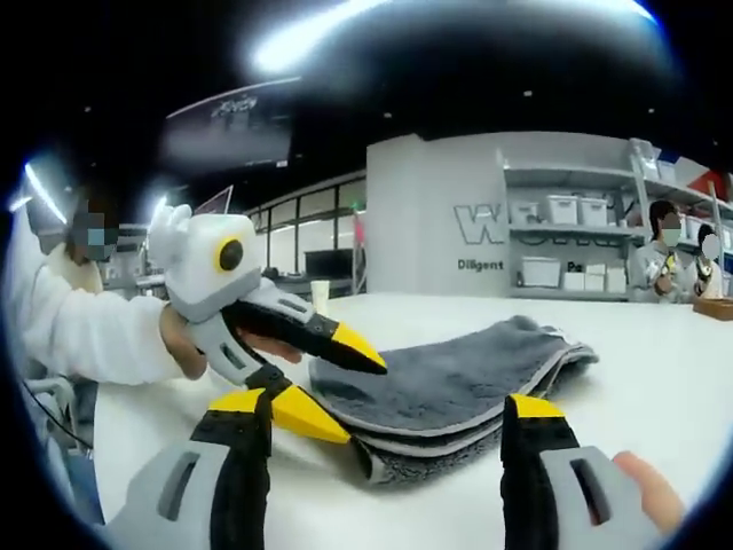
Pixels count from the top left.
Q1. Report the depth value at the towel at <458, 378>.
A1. 21.3 centimetres.

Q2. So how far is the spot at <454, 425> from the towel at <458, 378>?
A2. 7.5 centimetres.

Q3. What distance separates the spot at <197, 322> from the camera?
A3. 13.4 centimetres.

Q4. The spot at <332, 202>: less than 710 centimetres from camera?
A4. Yes.

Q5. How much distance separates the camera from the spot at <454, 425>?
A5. 14.2 centimetres.

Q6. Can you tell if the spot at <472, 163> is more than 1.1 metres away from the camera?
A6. Yes.

